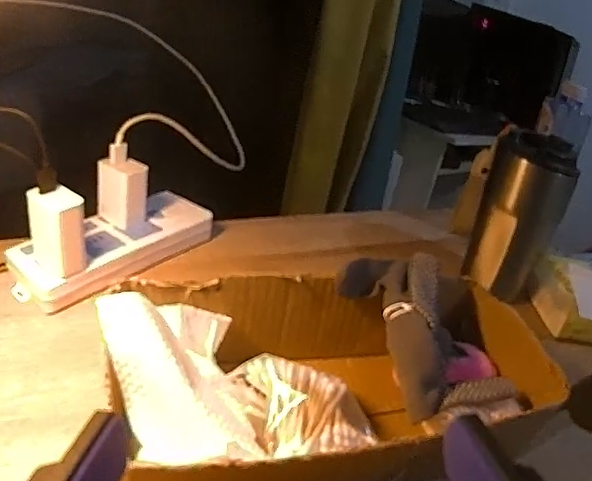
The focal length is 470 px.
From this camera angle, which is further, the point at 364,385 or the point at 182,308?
the point at 364,385

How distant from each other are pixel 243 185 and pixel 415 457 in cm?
88.1

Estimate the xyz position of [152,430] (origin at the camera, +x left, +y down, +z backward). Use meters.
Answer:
(0.066, 0.086, -0.195)

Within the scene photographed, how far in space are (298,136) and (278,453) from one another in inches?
31.99

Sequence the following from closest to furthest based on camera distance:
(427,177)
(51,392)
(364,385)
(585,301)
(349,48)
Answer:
(51,392), (364,385), (585,301), (349,48), (427,177)

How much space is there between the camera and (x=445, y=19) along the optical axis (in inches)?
57.63

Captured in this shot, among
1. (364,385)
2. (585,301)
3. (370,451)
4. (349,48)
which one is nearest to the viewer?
(370,451)

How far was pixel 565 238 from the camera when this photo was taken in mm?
1923

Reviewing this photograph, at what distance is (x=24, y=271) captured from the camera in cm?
31.4

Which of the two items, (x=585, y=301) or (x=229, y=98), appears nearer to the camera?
(x=585, y=301)

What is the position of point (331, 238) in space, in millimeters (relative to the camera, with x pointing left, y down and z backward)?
(-38, -3, -506)

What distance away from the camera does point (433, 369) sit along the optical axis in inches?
9.88

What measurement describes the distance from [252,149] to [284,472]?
2.939 feet

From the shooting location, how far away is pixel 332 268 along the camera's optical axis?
45.0 centimetres

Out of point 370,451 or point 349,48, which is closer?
point 370,451

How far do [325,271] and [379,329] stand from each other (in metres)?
0.125

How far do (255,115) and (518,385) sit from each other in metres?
0.841

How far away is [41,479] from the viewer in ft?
0.244

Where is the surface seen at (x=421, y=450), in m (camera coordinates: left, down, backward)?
(-0.062, 0.100, -0.205)

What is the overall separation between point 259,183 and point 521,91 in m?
1.158

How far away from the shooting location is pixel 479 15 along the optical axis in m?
1.618

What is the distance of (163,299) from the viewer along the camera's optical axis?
268 millimetres

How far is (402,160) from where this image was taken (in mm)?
1251
